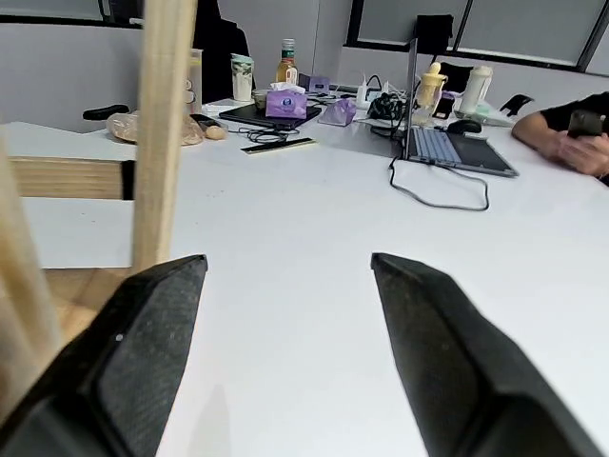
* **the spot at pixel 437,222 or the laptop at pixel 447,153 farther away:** the laptop at pixel 447,153
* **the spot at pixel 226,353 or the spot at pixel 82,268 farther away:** the spot at pixel 82,268
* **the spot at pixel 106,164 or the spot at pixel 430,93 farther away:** the spot at pixel 430,93
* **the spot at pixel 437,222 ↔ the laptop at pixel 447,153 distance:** 0.326m
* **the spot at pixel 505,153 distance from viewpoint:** 0.709m
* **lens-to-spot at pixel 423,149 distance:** 0.651m
